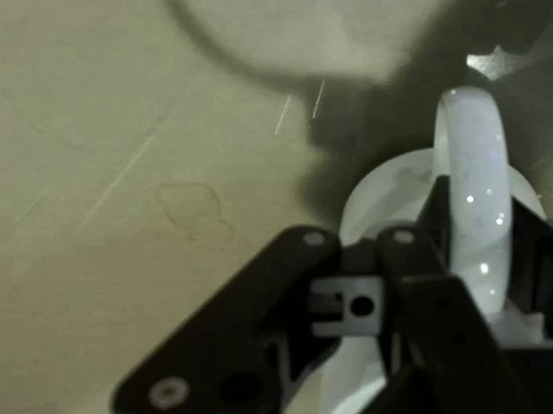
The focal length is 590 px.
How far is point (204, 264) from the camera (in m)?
0.264
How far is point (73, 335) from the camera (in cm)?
29.2
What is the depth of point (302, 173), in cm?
23.8
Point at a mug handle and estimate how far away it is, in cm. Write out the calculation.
Position in the image: (469, 158)
Opposite edges: (449, 207), (510, 199)
Size in pixels = sqrt((510 - 449)^2 + (207 - 199)^2) = 62 px
Physical size: about 1.5 cm
Depth = focal length * physical size / size in pixels = 590 * 1.5 / 62 = 14.3 cm
